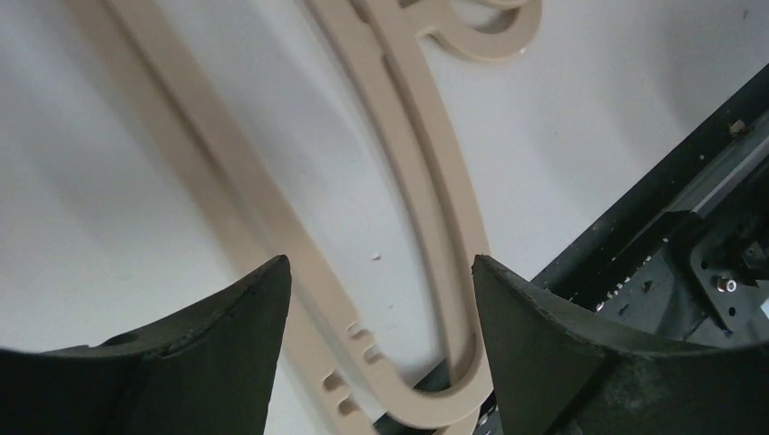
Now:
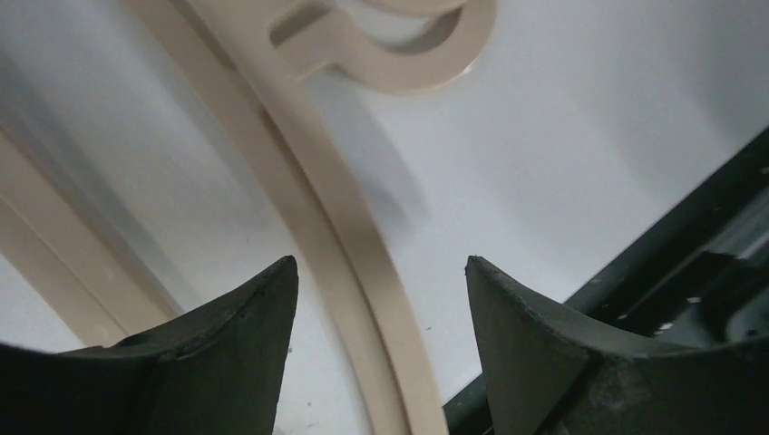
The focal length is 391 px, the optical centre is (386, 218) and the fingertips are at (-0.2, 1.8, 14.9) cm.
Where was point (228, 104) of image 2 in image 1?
[361, 47]
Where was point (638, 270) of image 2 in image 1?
[623, 223]
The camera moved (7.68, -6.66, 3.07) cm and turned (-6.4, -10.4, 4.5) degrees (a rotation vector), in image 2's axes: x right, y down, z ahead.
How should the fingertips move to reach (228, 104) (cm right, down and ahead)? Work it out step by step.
Same point in image 1: (361, 47)
Lens distortion: small
With the camera's turn undone = (361, 47) rotated by (6.4, 10.4, -4.5) degrees = (417, -9)
Shift in x = 417 - 228 = 189 px
Pixels from centre = 417 - 386 = 31 px
Depth = (focal length · move right - pixels from centre · move ahead) / shift = (391 · 7.68 - 31 · 3.07) / 189 = (3002.88 - 95.17) / 189 = 2907.71 / 189 = 15.4 cm
Right of the camera = (x - centre x) · depth / focal length = (228 - 386) · 15.4 / 391 = -6.2 cm
Down from the camera = (y - centre y) · depth / focal length = (104 - 218) · 15.4 / 391 = -4.5 cm
Offset = (right, down, depth) - fingertips = (-6.2, -4.5, 15.4) - (-0.2, 1.8, 14.9) = (-6.0, -6.3, 0.5) cm
Between the fingers? no
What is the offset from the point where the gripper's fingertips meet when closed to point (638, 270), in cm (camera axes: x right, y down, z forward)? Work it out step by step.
Same point in image 1: (623, 223)
Lens distortion: small
With the camera's turn undone = (623, 223) rotated by (6.4, 10.4, -4.5) degrees = (734, 152)
Shift in y = 152 - 270 = -118 px
Pixels from centre = 152 - 218 = -66 px
Depth = (focal length · move down - pixels from centre · move ahead) / shift = (391 · (-6.66) - (-66) · 3.07) / (-118) = (-2604.06 - (-202.62)) / (-118) = -2401.44 / (-118) = 20.4 cm
Right of the camera ≈ 13.4 cm
Down from the camera ≈ 2.7 cm
Offset = (right, down, depth) - fingertips = (13.4, 2.7, 20.4) - (-0.2, 1.8, 14.9) = (13.6, 0.9, 5.5) cm
Between the fingers? no
